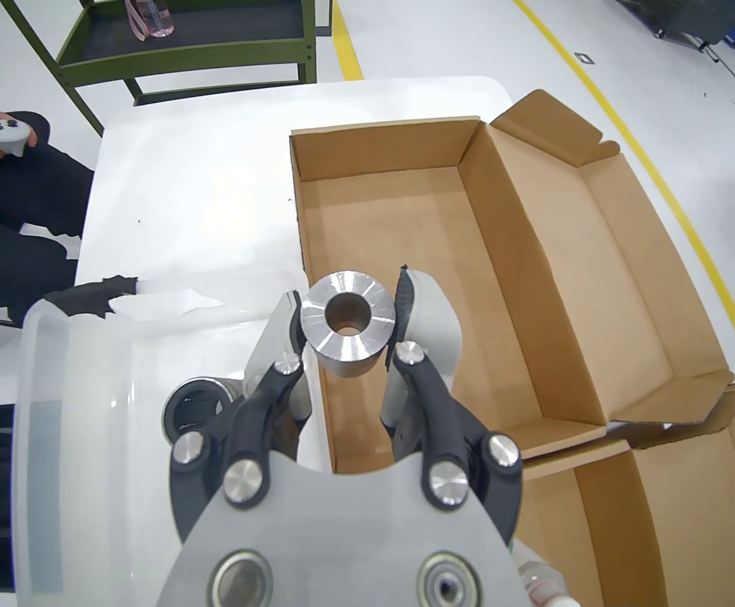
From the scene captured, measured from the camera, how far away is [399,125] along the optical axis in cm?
27.7

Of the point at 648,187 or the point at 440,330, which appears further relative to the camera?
the point at 648,187

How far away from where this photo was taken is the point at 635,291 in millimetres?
306

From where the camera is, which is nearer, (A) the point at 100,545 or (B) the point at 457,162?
(A) the point at 100,545

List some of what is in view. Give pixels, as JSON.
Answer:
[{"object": "metal ring", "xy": [347, 338]}]

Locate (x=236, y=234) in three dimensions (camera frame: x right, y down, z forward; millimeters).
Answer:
(-137, -61, 306)

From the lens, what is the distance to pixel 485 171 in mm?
292

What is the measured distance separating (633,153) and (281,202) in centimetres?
169.9

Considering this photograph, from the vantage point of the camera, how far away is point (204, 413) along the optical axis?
0.203m

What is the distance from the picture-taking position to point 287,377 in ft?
0.272

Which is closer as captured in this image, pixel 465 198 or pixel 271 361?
pixel 271 361

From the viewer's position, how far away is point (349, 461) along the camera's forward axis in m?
0.228

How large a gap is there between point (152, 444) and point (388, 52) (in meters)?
1.723

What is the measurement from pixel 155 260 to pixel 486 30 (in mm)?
2027

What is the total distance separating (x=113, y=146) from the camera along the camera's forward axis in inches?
13.44

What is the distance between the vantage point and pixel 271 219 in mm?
314

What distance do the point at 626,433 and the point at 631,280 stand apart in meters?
0.218

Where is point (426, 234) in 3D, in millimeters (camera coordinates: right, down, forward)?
(75, -62, 310)
